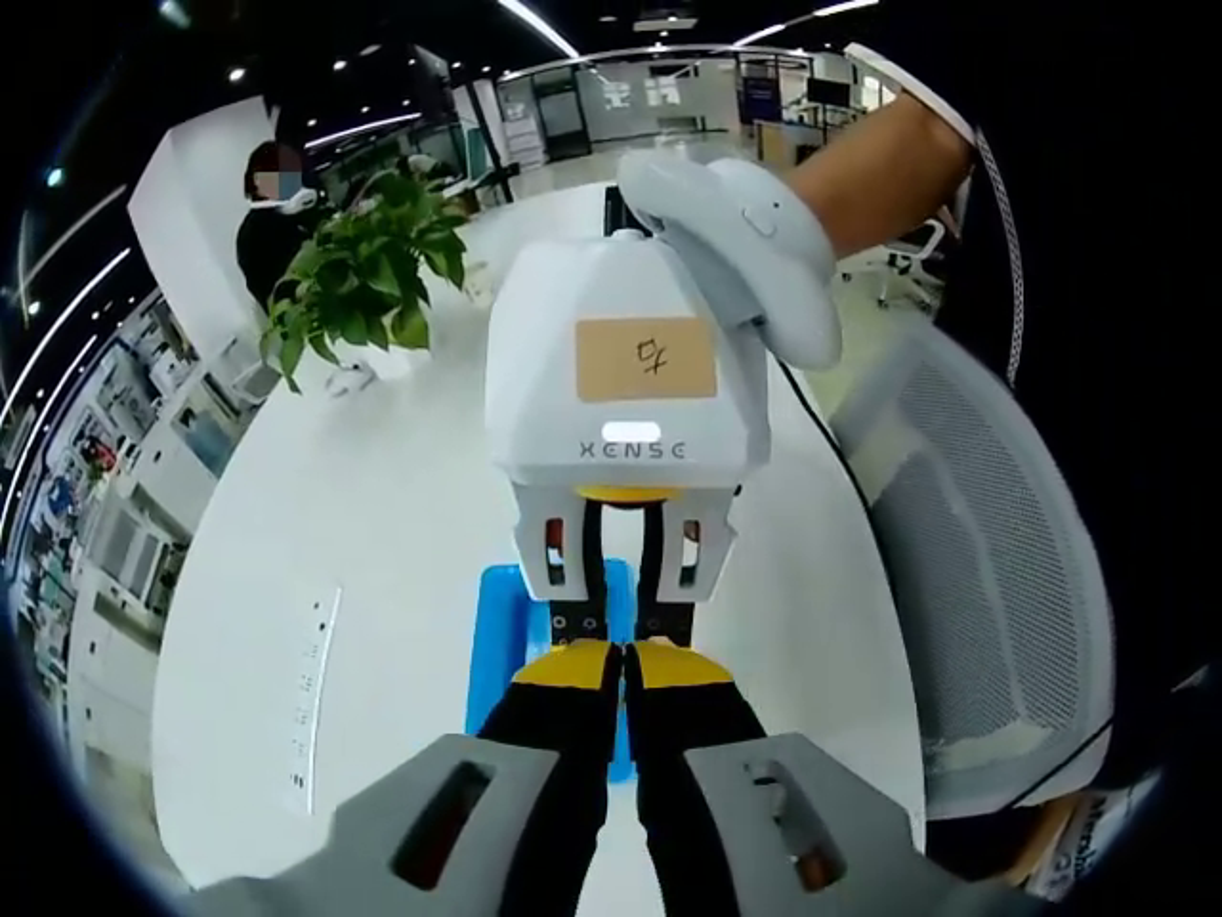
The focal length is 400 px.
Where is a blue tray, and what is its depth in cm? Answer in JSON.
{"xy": [510, 621], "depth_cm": 32.2}
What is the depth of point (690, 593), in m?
0.149
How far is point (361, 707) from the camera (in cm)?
28.2
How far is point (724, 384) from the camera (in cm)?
7.0
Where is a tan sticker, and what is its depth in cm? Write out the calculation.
Pixel: (631, 358)
Edges: (578, 361), (713, 355)
Apparent size = √((713 - 578)² + (361 - 355)²) = 135 px
Actual size ≈ 2.4 cm
Depth = focal length · actual size / apparent size = 400 · 2.4 / 135 = 7.1 cm
